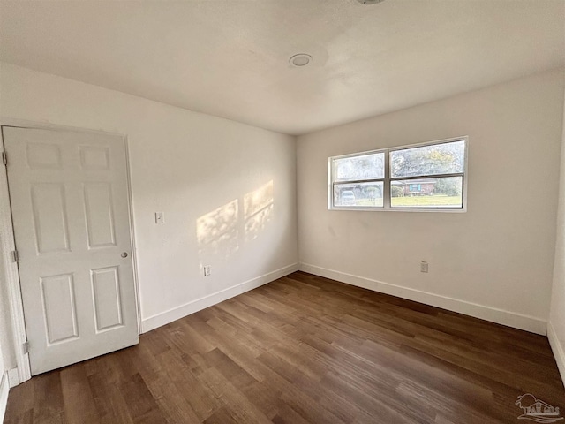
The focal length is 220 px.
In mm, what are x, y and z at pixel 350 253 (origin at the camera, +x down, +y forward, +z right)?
(670, 3623, 1116)

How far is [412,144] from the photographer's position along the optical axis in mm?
2922

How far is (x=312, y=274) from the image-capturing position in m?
4.18

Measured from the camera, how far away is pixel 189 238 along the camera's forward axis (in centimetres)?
284

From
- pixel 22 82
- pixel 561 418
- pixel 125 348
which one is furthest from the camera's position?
pixel 125 348

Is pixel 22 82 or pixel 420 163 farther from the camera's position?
pixel 420 163

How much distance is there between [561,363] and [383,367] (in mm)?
1346

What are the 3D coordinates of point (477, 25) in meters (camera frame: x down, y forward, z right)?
(-1.24, 1.47, 1.29)

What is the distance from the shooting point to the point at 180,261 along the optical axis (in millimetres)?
2770

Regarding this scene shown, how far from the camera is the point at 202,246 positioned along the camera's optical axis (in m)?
2.97

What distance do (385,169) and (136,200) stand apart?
3.23 m

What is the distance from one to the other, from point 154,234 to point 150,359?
124 cm

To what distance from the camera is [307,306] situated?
2965 millimetres

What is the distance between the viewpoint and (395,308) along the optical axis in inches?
112

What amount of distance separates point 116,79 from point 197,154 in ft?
3.46

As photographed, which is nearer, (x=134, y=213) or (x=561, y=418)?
(x=561, y=418)

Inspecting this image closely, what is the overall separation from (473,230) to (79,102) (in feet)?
14.1

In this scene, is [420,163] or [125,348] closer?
[125,348]

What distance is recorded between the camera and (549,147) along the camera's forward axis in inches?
83.3

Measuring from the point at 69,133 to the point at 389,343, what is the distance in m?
3.59

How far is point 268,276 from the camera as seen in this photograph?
3.86m

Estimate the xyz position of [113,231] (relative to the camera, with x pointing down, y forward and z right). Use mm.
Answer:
(199, 2227, -1694)

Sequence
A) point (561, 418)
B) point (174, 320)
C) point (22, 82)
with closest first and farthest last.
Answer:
point (561, 418)
point (22, 82)
point (174, 320)
